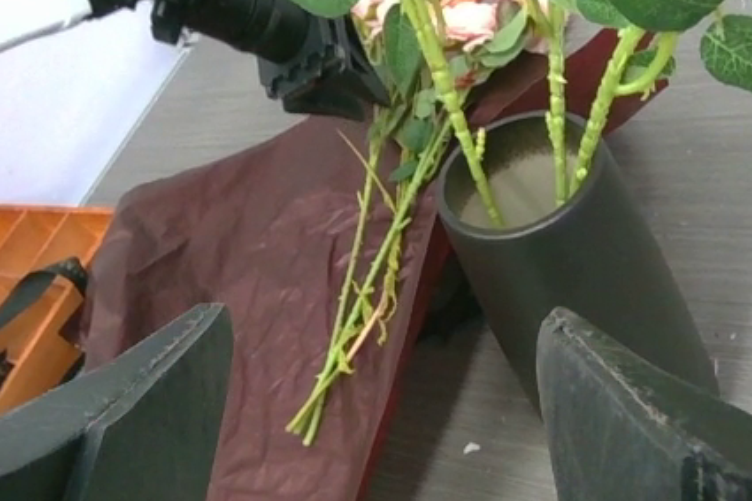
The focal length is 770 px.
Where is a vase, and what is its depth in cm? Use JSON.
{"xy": [581, 268], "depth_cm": 29.7}
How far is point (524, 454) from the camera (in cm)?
46.2
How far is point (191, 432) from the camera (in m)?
0.12
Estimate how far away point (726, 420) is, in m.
0.09
